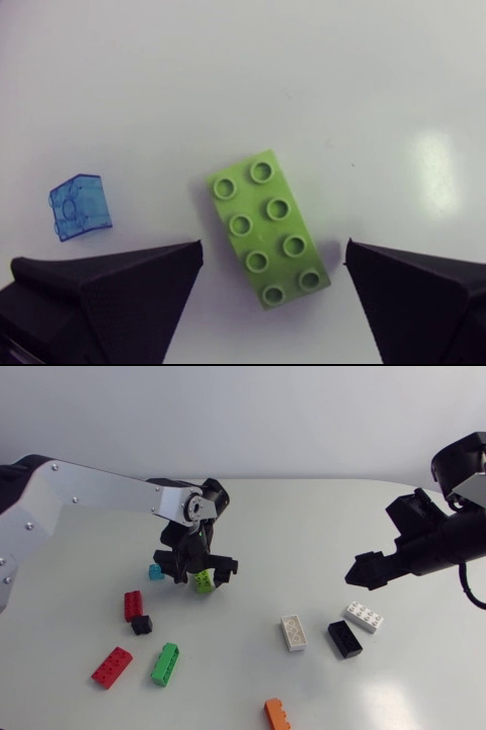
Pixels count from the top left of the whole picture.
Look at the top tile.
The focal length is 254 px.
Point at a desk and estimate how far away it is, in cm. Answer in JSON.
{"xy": [407, 90], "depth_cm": 12.0}
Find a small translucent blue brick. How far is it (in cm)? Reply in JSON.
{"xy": [77, 206], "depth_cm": 10.5}
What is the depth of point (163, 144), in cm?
12.3
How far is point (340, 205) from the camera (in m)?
0.118
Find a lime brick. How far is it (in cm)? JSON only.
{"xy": [267, 228], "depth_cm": 9.9}
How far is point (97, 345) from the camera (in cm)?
4.2
